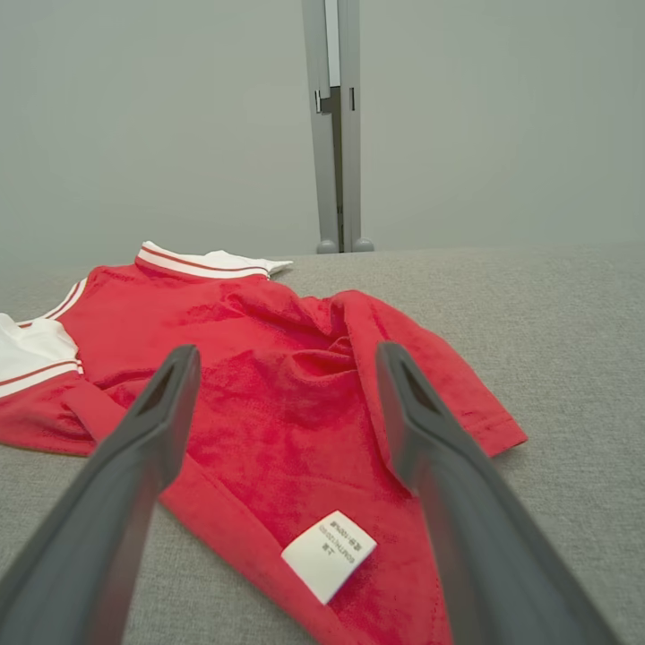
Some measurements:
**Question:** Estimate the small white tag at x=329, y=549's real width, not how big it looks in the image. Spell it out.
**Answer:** Three centimetres

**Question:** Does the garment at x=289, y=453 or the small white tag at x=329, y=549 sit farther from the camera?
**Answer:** The garment

